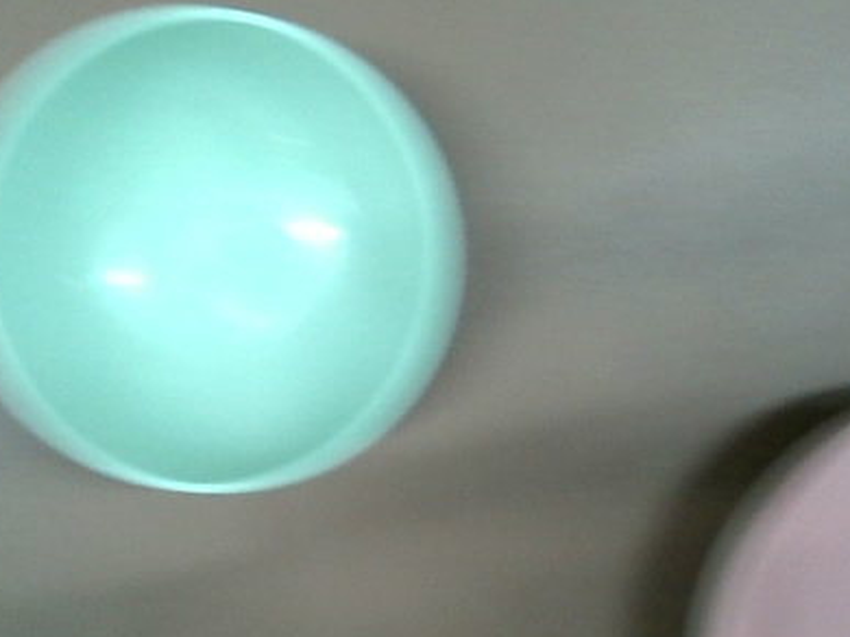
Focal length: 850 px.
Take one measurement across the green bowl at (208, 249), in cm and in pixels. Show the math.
Physical span ≈ 13.4 cm
Opposite edges: (203, 7), (203, 491)
Apparent span = 491 − 7 = 484 px
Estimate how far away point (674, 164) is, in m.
0.295
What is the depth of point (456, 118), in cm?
28.7
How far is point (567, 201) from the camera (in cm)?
29.3
